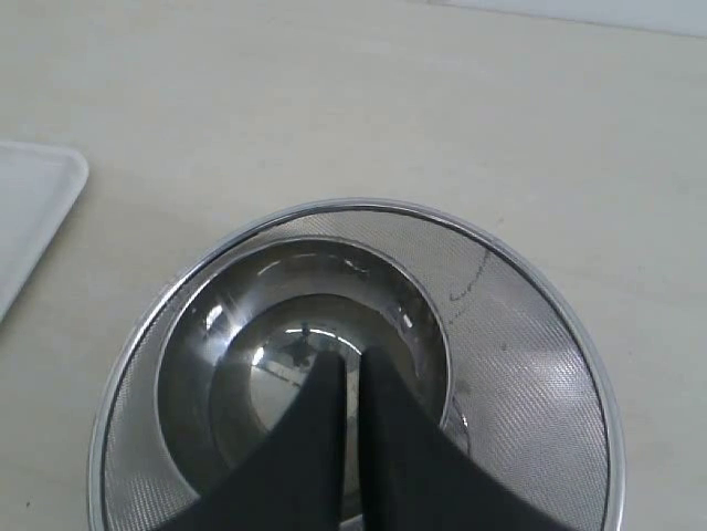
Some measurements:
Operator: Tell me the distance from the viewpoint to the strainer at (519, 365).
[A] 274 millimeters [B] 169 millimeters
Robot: A
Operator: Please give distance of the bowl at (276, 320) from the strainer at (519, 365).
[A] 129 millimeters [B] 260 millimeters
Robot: A
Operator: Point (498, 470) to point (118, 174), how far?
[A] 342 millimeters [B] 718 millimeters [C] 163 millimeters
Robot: A
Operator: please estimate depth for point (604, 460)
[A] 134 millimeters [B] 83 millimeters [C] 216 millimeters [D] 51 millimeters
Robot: C
